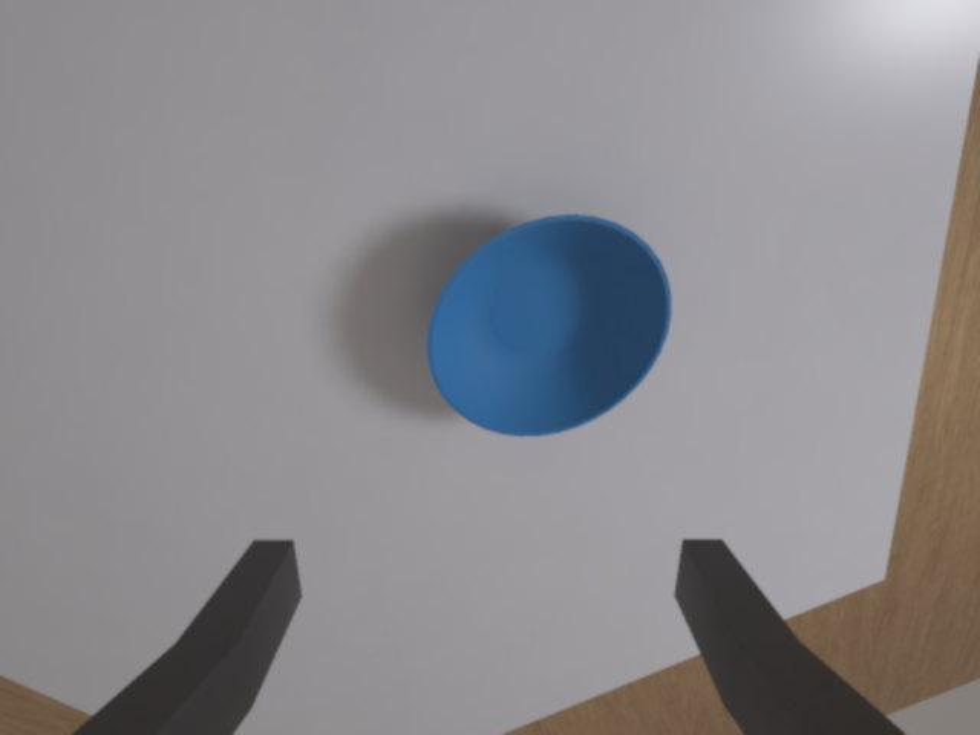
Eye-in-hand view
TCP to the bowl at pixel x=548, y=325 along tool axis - 24.3 cm
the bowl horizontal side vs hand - Right
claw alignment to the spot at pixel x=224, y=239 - Left: 14.4 cm, up: 5.8 cm
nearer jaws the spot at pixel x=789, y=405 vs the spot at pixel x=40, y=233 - The spot at pixel x=40, y=233
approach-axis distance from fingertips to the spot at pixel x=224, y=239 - 19.2 cm
